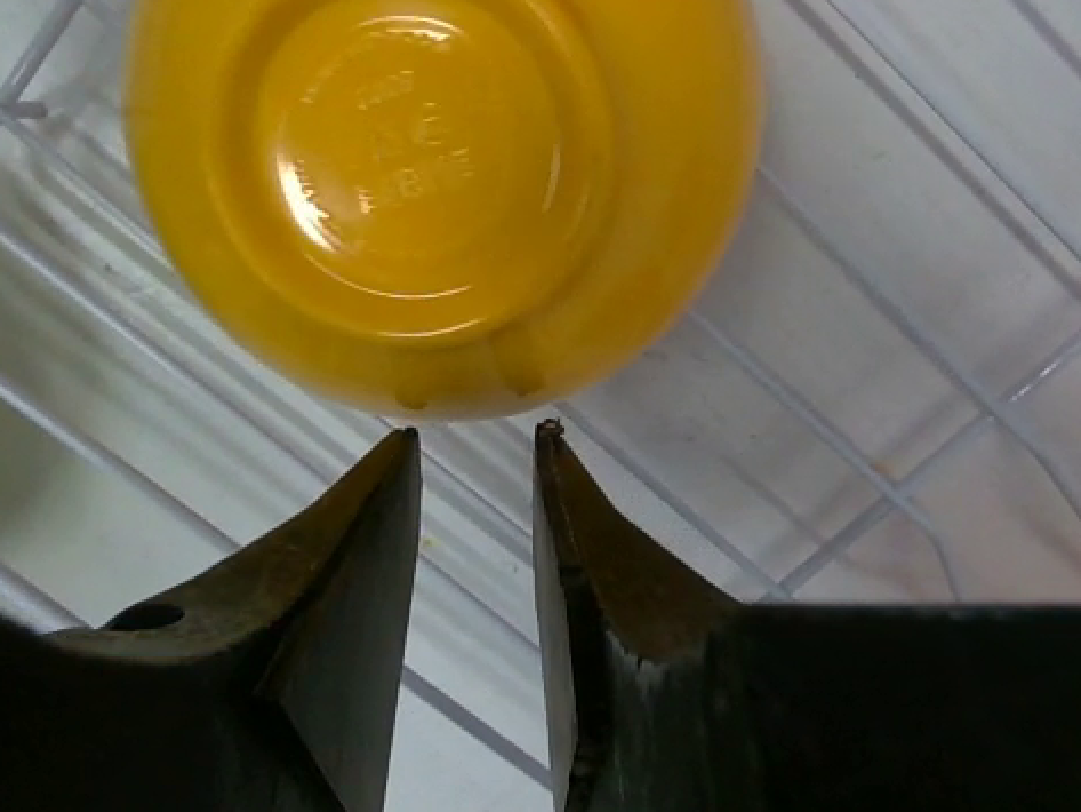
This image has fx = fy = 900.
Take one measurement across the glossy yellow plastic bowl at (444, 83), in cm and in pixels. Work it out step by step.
Real span ≈ 9.0 cm
Opposite edges: (126, 106), (759, 106)
Apparent span = 759 - 126 = 633 px
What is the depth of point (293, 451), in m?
0.22
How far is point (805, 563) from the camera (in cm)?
22.2
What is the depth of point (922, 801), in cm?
3.0
